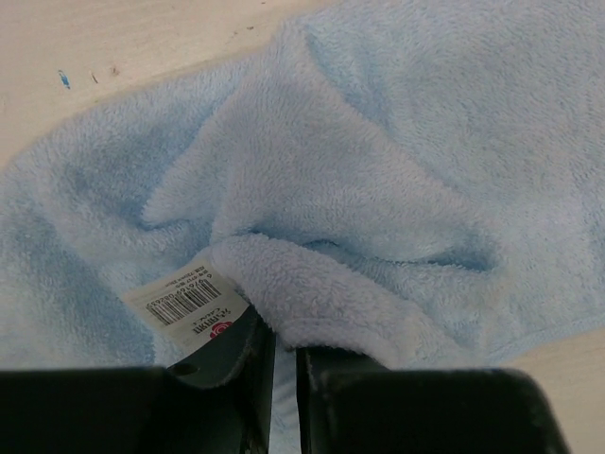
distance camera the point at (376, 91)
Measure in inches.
4.6
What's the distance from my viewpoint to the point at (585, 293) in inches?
5.8
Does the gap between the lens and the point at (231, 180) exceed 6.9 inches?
Nope.
